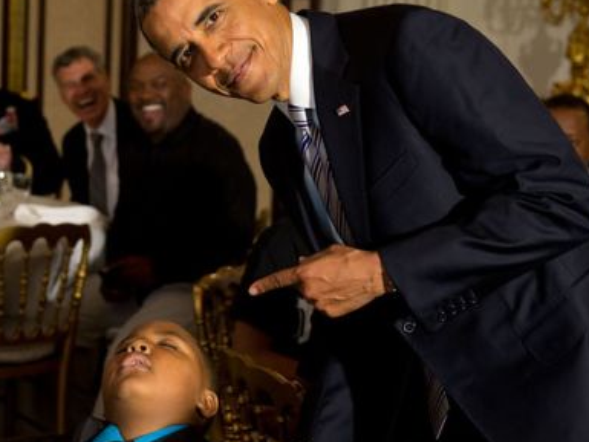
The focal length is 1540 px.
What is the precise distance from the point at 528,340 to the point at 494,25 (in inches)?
208

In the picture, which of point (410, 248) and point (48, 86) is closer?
point (410, 248)

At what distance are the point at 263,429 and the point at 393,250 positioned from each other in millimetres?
841

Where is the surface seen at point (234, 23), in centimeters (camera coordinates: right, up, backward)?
(-8, 28, -217)

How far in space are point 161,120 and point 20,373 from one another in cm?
97

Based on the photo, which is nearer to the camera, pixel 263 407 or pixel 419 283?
pixel 419 283

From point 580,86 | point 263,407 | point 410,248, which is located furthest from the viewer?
point 580,86

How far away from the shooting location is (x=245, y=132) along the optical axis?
755 centimetres

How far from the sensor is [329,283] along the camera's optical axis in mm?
2098

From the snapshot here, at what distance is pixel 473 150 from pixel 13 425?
3.25 meters

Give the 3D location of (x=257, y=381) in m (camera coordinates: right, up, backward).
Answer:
(-0.07, -0.28, -2.73)

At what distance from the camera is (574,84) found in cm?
692

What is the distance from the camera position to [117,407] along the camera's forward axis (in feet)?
7.96

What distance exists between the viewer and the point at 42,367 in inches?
190

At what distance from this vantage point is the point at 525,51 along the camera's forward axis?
23.8 feet

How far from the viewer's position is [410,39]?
2140 mm

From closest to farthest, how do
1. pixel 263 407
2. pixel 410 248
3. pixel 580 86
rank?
1. pixel 410 248
2. pixel 263 407
3. pixel 580 86

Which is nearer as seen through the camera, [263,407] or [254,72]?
[254,72]

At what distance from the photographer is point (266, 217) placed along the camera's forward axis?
628 centimetres

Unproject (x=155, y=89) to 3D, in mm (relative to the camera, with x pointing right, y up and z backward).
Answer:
(-456, 432, -5047)

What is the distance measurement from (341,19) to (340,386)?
559 millimetres

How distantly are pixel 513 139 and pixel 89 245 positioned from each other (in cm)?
277

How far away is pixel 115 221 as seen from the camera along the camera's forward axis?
17.1ft
